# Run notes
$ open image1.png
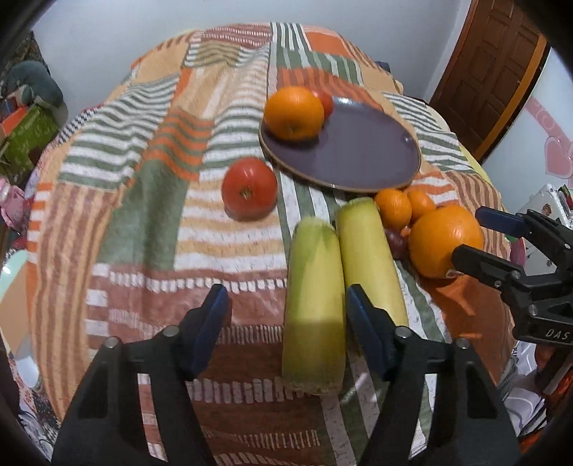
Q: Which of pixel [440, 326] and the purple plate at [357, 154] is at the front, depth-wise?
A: Pixel [440, 326].
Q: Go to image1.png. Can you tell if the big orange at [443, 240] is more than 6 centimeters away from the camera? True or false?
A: True.
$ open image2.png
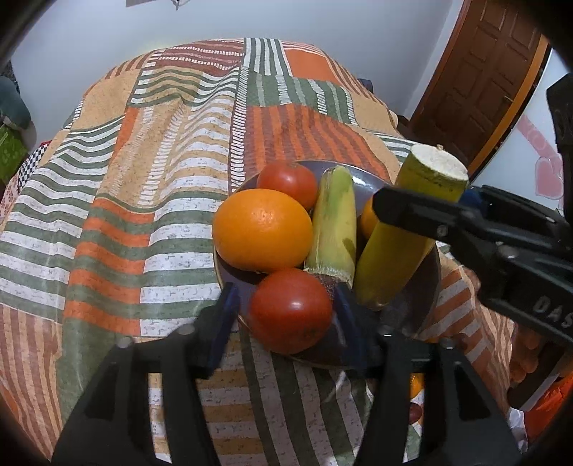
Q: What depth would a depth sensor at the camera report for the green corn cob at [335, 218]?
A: 15.3 centimeters.
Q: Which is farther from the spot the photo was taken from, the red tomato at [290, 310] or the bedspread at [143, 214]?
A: The bedspread.
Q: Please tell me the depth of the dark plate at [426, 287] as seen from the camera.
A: 15.4 centimeters.
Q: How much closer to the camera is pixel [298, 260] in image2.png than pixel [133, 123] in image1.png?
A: 9.6 centimeters.
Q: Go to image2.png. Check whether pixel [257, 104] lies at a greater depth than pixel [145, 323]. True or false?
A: True.
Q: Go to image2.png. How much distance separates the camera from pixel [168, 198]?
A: 17.2 centimeters.
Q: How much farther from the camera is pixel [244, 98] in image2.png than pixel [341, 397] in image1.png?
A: 17.4 centimeters.
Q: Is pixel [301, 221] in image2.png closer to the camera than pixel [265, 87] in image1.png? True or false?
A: True.
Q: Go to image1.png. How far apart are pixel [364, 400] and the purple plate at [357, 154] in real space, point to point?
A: 23.2 centimeters.
